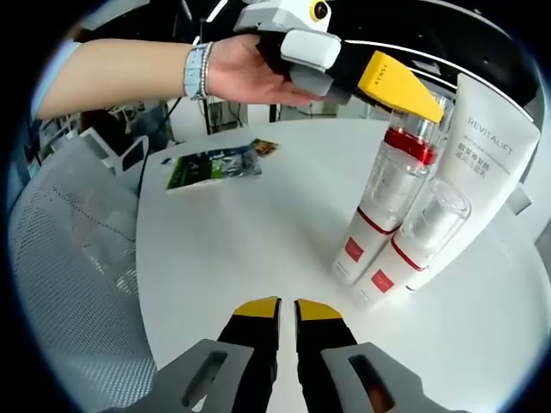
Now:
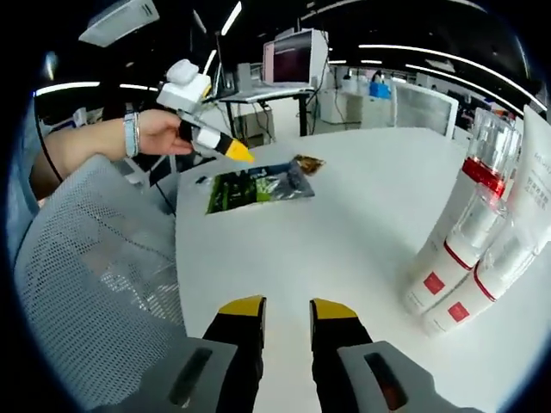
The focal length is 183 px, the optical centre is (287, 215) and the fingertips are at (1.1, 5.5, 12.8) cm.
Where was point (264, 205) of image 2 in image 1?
[216, 182]
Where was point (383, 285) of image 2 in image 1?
[314, 256]
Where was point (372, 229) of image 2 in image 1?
[310, 204]
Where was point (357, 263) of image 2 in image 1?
[290, 233]
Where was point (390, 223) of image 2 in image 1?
[329, 199]
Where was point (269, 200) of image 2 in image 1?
[221, 177]
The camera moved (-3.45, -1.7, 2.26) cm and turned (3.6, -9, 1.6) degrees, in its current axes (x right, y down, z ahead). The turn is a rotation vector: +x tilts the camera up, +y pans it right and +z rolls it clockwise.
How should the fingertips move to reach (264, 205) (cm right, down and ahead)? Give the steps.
Match in image 1: (216, 182)
Lens distortion: too large to triangulate
Depth by eye ≈ 24.9 cm
Right of the camera = (x − centre x) × depth / focal length = (264 − 287) × 24.9 / 183 = -3.1 cm
Down from the camera = (y − centre y) × depth / focal length = (205 − 215) × 24.9 / 183 = -1.4 cm
Offset = (right, down, depth) − fingertips = (-3.1, -1.4, 24.9) − (1.1, 5.5, 12.8) = (-4.2, -6.9, 12.1) cm
Between the fingers? no
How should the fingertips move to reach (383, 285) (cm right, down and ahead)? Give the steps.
Match in image 1: (314, 256)
Lens distortion: too large to triangulate
Depth by eye ≈ 14.7 cm
Right of the camera ≈ 9.2 cm
Down from the camera ≈ 6.6 cm
Offset = (right, down, depth) − fingertips = (9.2, 6.6, 14.7) − (1.1, 5.5, 12.8) = (8.1, 1.1, 1.9) cm
Between the fingers? no
